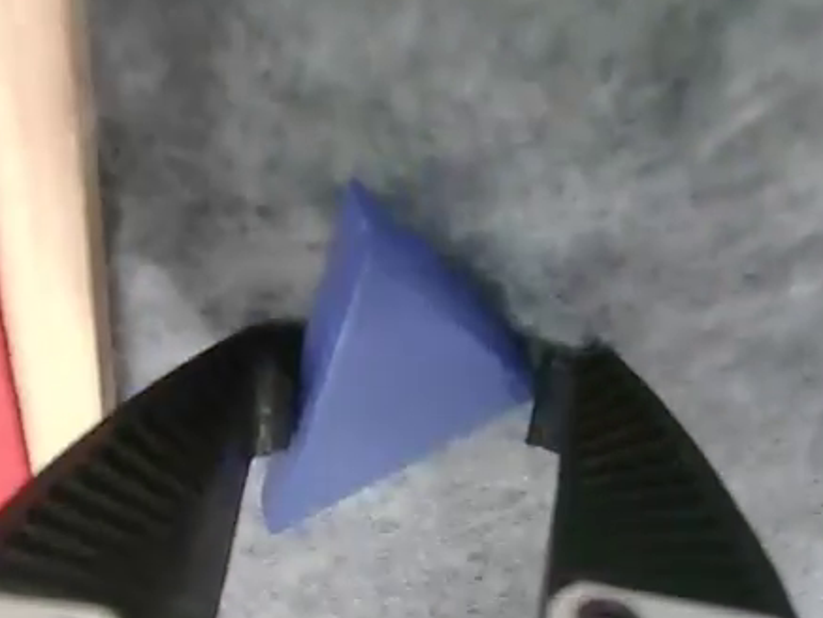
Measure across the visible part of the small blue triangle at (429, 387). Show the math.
Real size ≈ 2.9 cm
Endpoints: (304, 353), (506, 409)
Apparent size = √((506 - 304)² + (409 - 353)²) = 210 px
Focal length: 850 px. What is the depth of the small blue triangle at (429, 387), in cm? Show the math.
Depth = focal length × real size / apparent size = 850 × 2.9 / 210 = 11.7 cm
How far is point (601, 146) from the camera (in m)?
0.10
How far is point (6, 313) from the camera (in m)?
0.10
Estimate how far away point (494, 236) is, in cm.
10.4
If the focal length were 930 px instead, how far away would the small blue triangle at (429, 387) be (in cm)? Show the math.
Depth = focal length × real size / apparent size = 930 × 2.9 / 210 = 12.8 cm
